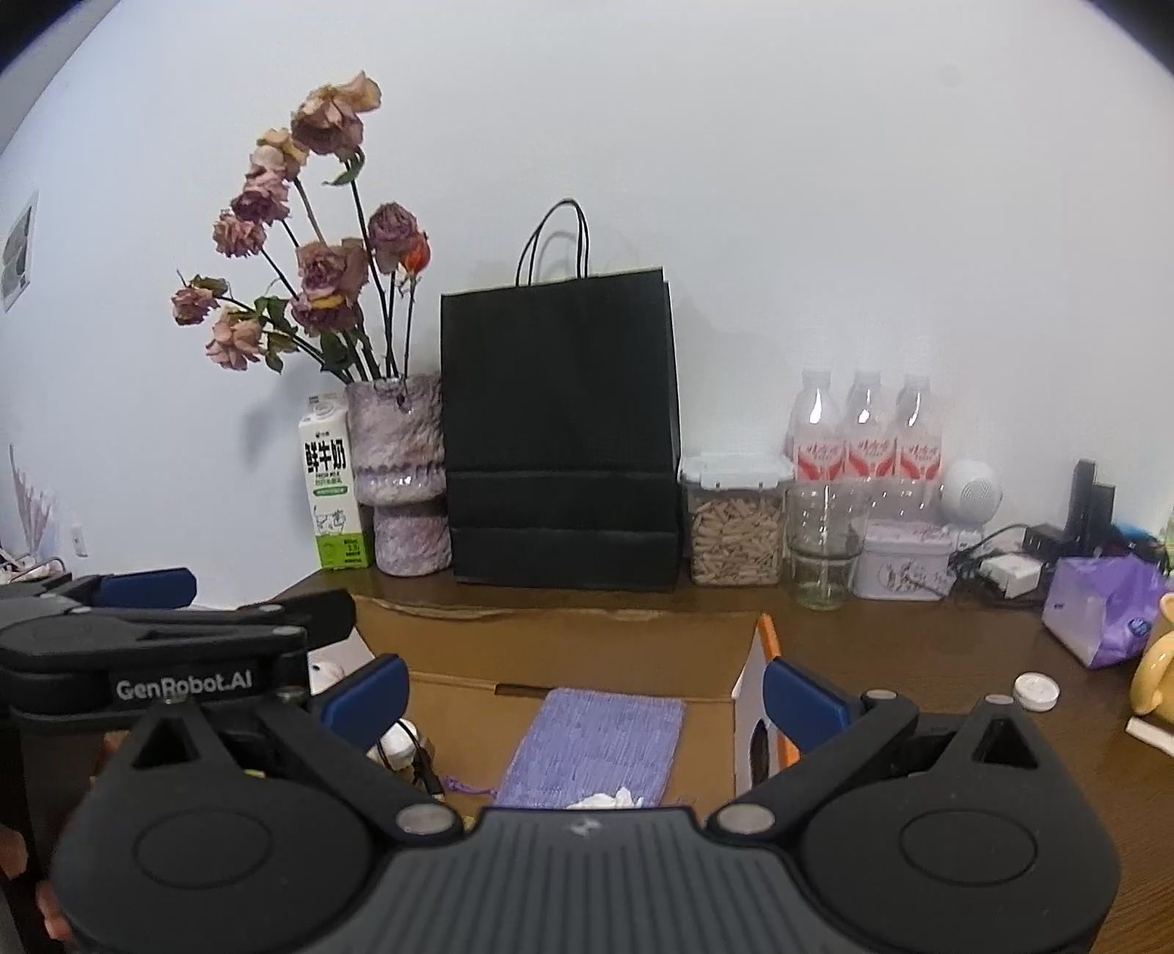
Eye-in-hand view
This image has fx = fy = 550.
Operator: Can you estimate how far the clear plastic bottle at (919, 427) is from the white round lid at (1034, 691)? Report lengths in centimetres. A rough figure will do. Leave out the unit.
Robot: 34
